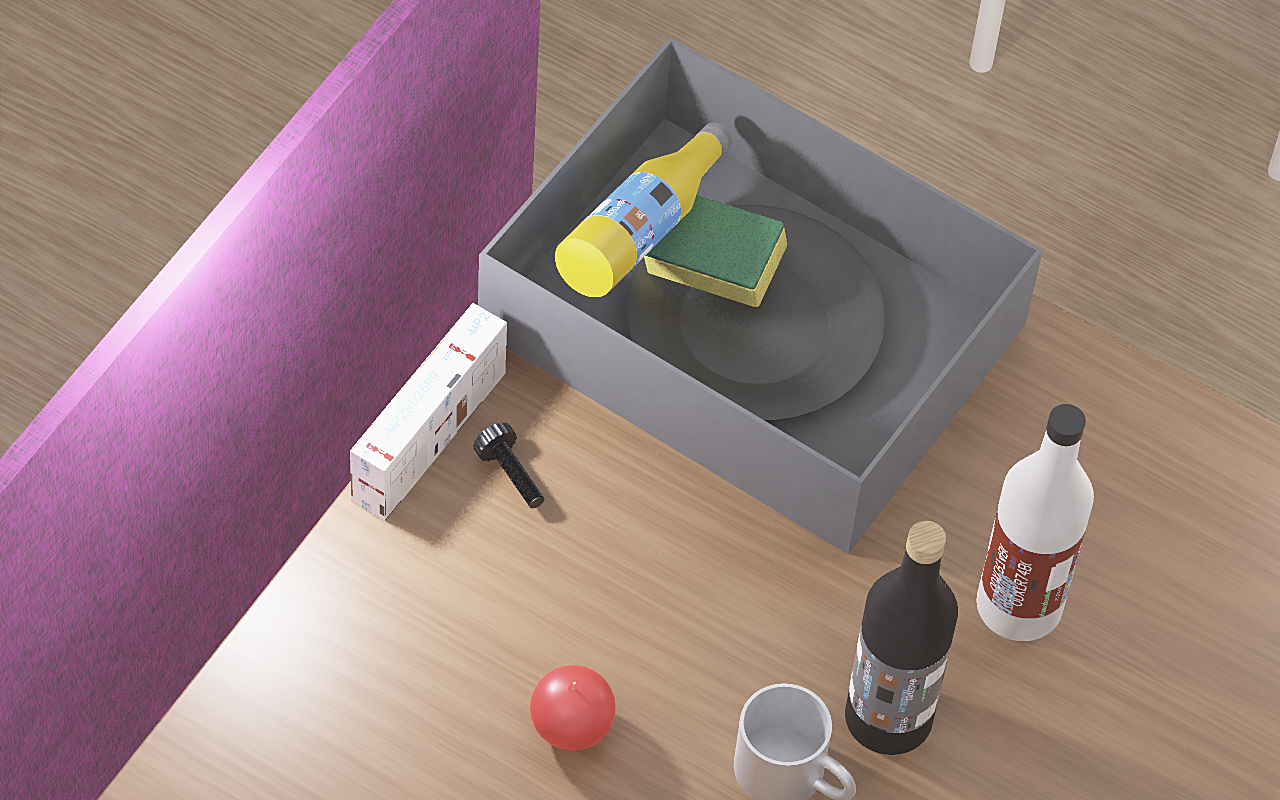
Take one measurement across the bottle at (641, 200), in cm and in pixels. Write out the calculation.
Physical size ~ 5.8 cm
Edge pixels: (623, 183), (670, 229)
Size in the image = sqrt((670 - 623)**2 + (229 - 183)**2) = 66 px
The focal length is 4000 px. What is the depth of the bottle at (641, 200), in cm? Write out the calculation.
Distance = focal length * physical size / size in the image = 4000 * 5.8 / 66 = 351.5 cm
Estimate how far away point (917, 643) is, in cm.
324.9
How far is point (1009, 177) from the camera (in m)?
4.736
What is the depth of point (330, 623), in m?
3.451
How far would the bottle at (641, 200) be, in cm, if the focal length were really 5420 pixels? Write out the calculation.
Distance = focal length * physical size / size in the image = 5420 * 5.8 / 66 = 476.3 cm
